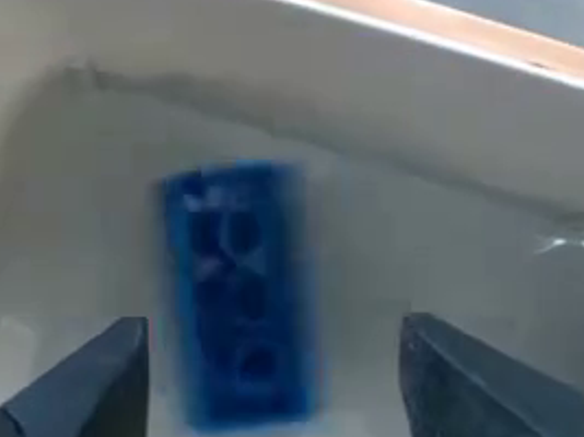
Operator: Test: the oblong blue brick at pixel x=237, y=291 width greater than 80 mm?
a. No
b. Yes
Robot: a
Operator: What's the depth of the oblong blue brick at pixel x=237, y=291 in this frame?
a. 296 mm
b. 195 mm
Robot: b
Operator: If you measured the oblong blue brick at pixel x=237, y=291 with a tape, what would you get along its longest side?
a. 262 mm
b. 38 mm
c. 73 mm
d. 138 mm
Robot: c
